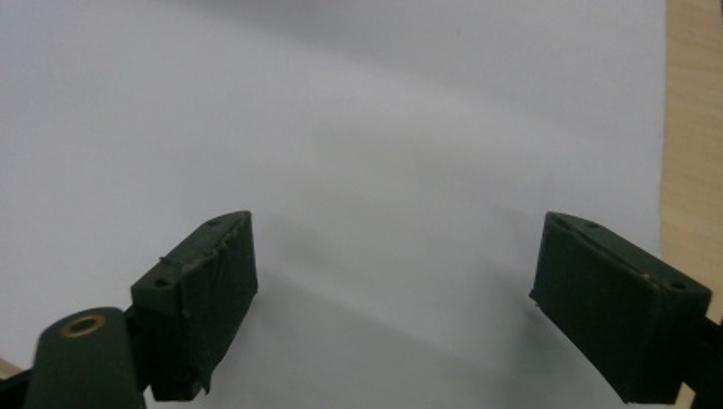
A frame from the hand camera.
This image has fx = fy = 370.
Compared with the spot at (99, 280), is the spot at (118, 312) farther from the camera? Nope.
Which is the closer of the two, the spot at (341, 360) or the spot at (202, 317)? The spot at (202, 317).
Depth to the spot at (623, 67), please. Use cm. Approx. 17.0 cm.
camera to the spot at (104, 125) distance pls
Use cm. Approx. 14.8 cm.
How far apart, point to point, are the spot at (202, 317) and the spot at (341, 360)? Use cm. Approx. 6.3 cm.
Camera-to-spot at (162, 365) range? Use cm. Approx. 6.5 cm.
